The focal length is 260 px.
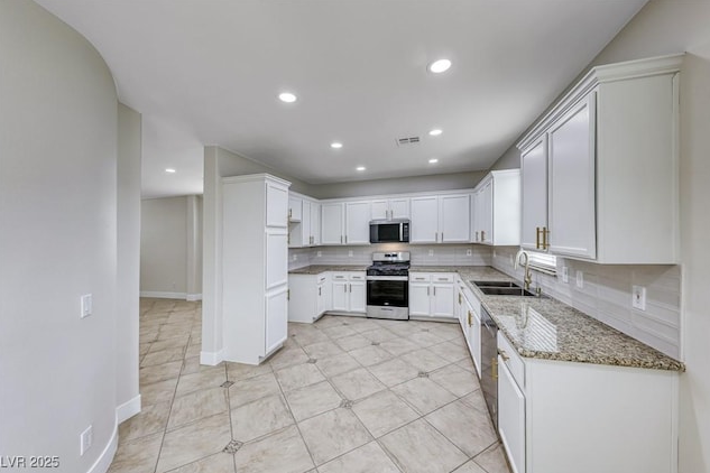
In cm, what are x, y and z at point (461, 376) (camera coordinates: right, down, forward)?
(112, 147, 278)

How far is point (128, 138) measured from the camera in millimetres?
2265

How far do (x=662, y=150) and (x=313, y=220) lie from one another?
4460 mm

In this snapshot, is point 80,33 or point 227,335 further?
point 227,335

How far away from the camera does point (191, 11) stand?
1351 mm

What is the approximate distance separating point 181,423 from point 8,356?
1.43 m

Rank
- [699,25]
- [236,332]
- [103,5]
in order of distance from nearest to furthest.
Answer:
[699,25] < [103,5] < [236,332]

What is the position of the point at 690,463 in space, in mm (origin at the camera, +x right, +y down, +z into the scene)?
(1447, 980, 1140)

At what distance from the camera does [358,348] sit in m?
3.52

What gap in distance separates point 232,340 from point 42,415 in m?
2.02

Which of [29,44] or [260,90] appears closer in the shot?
[29,44]

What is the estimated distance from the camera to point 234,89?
6.74 feet

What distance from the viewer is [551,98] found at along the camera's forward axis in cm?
222

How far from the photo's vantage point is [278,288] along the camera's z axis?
3462 mm

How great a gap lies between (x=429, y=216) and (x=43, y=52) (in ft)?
15.0

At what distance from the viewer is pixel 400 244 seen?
519 cm

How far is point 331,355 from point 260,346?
87 centimetres

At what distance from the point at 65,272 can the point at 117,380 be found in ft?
4.24

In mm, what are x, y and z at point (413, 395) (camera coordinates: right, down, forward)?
(547, 1491, 2475)

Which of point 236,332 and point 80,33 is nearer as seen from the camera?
point 80,33

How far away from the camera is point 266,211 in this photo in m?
3.13

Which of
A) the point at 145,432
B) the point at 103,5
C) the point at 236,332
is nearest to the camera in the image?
the point at 103,5

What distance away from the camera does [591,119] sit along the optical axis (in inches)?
52.4
